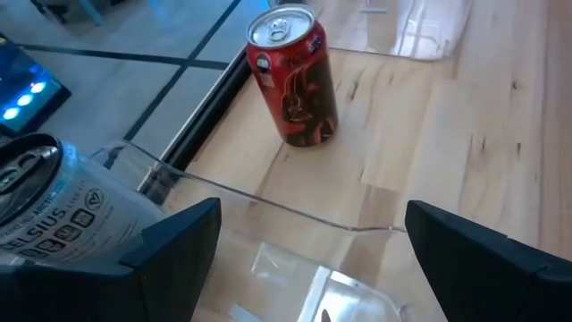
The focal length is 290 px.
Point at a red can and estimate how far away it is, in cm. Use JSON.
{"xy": [293, 76], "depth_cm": 22.2}
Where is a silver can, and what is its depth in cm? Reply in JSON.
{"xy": [45, 206], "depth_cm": 12.4}
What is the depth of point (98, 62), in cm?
226.1
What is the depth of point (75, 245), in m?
0.142
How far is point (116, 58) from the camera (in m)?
2.236
